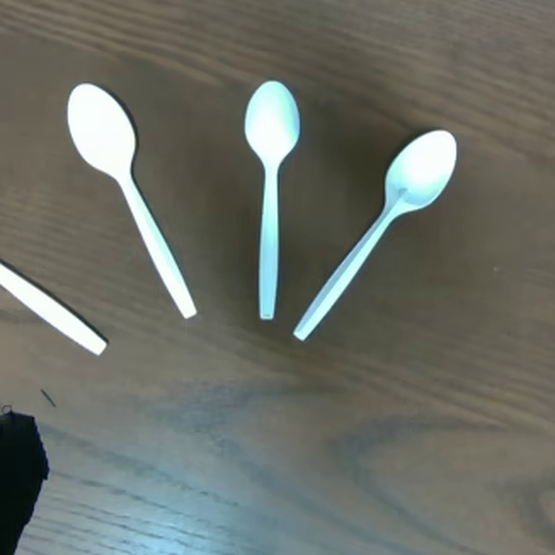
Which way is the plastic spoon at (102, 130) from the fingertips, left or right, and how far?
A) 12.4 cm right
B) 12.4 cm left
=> B)
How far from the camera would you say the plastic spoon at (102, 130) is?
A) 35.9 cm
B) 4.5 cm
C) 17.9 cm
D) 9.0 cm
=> A)
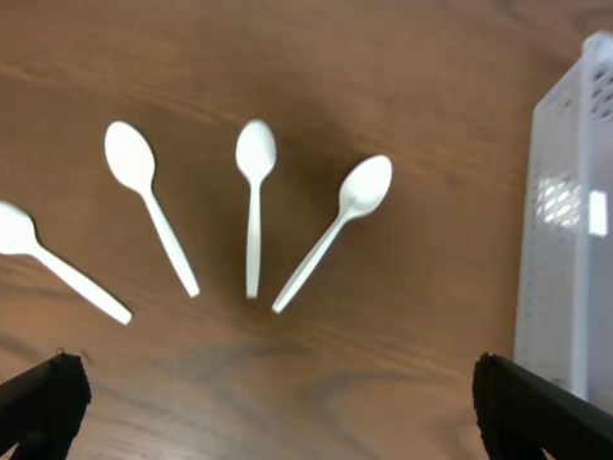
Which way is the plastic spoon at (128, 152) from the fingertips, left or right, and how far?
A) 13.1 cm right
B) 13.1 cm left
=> B)
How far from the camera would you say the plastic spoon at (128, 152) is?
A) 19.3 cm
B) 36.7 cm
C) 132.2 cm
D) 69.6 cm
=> B)
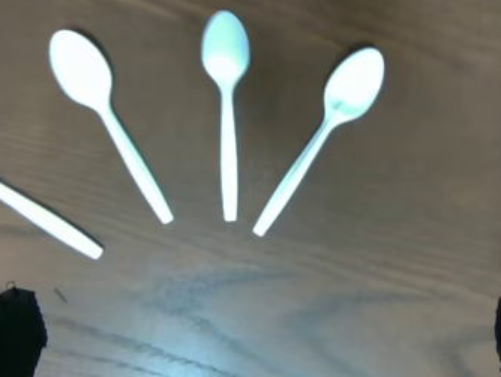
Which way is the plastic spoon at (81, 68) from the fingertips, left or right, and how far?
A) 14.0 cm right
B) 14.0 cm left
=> B)
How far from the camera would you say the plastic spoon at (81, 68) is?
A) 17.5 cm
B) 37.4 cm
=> B)
